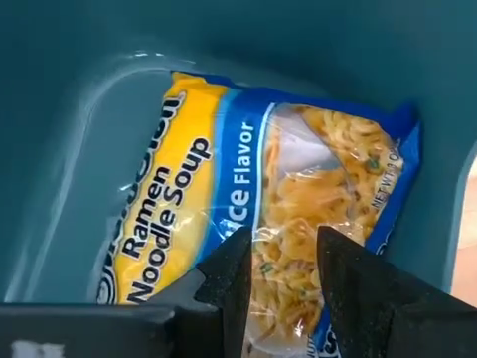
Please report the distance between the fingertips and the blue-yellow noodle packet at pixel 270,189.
The fingertips are 3.2 centimetres from the blue-yellow noodle packet at pixel 270,189.
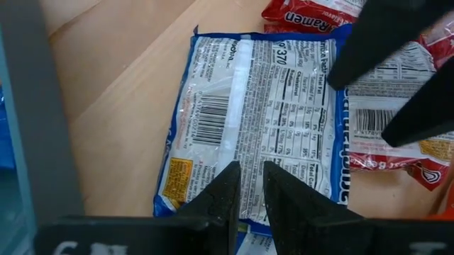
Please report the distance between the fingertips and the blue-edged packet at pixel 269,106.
The fingertips are 4.7 centimetres from the blue-edged packet at pixel 269,106.
